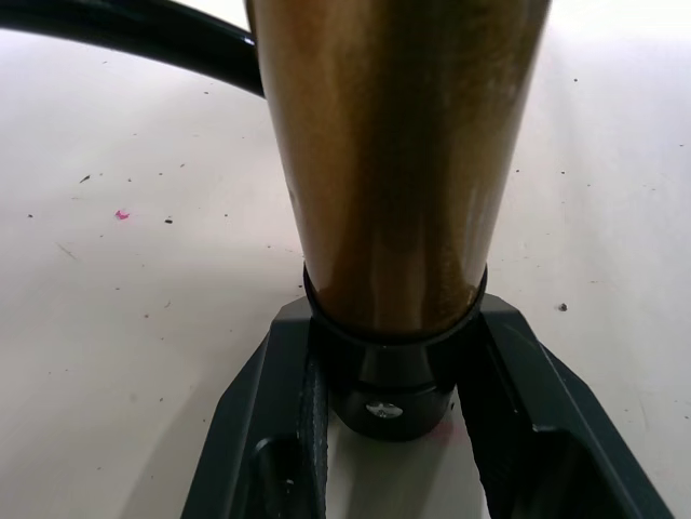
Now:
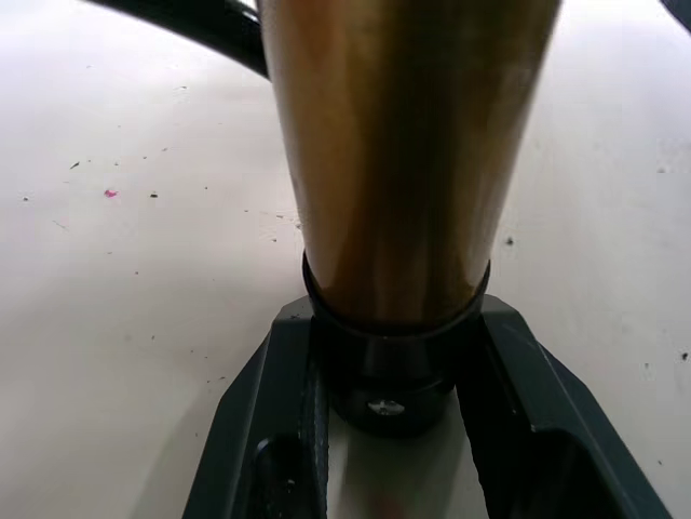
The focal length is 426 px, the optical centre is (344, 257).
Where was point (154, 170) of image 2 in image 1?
[170, 189]
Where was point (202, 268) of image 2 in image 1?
[217, 314]
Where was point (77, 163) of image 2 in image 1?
[87, 177]
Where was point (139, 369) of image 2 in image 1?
[142, 436]
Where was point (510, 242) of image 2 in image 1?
[561, 302]
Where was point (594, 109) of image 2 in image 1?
[651, 144]
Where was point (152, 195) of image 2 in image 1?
[166, 219]
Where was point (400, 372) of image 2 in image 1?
on the gripper
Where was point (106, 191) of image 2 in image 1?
[117, 213]
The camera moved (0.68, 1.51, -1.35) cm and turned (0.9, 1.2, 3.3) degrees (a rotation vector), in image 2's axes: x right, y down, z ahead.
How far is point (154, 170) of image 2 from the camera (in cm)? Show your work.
Same point in image 1: (170, 189)
Lens distortion: small
With the camera's turn undone = (170, 189) rotated by (-0.9, -1.2, -3.3) degrees = (156, 206)
Parallax in y = 206 - 170 = 36 px
Pixels from centre = 206 - 257 = -51 px
Depth = (focal length · move down - pixels from centre · move ahead) / parallax = (426 · 1.51 - (-51) · (-1.35)) / 36 = (643.26 - 68.85) / 36 = 574.41 / 36 = 16.0 cm
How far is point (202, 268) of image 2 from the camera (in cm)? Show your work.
Same point in image 1: (217, 314)
Lens distortion: small
With the camera's turn undone = (217, 314) rotated by (-0.9, -1.2, -3.3) degrees = (211, 329)
Parallax in y = 329 - 268 = 61 px
Pixels from centre = 329 - 257 = 72 px
Depth = (focal length · move down - pixels from centre · move ahead) / parallax = (426 · 1.51 - 72 · (-1.35)) / 61 = (643.26 - (-97.2)) / 61 = 740.46 / 61 = 12.1 cm
